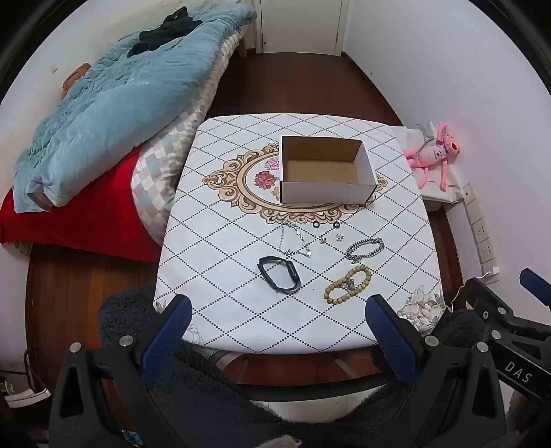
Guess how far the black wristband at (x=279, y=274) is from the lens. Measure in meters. 0.357 metres.
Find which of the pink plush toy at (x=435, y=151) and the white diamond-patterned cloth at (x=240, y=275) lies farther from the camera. The pink plush toy.
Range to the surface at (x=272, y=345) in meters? 0.311 metres.
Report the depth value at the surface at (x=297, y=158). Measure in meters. 0.444 metres.
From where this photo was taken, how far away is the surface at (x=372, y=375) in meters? 0.332 metres.
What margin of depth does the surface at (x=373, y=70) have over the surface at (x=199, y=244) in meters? 0.818 metres.
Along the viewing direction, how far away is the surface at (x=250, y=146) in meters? 0.470 metres.
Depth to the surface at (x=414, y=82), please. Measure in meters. 0.791 metres.
